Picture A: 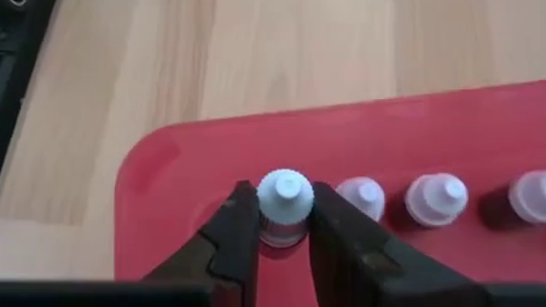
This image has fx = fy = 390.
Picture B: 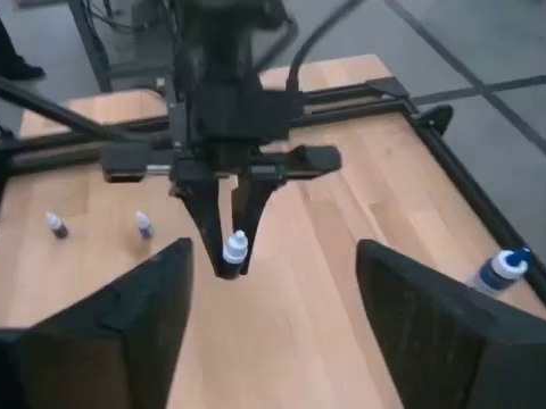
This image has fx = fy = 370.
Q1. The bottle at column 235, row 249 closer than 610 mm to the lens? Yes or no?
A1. Yes.

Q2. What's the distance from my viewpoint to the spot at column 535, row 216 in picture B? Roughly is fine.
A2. Looks like 1721 mm.

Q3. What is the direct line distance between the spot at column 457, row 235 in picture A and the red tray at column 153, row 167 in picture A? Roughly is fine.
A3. They're about 136 mm apart.

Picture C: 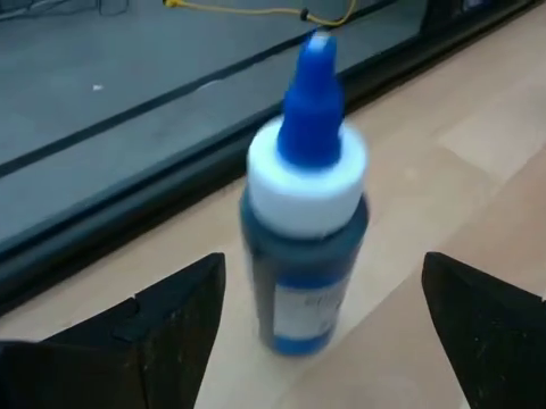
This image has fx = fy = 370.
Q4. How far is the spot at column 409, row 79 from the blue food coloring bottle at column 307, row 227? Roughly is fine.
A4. ~227 mm

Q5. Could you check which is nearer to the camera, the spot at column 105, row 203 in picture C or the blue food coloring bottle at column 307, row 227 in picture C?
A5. The blue food coloring bottle at column 307, row 227 in picture C is nearer the lens.

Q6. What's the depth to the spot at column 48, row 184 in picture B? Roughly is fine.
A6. Roughly 581 mm.

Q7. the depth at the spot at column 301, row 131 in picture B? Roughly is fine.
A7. Somewhere near 678 mm.

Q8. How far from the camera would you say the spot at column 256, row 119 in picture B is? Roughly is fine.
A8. About 234 mm.

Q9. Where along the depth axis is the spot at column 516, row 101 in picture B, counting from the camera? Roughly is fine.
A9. I'd say 2225 mm.

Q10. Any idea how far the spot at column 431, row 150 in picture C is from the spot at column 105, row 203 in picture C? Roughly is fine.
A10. Approximately 182 mm.

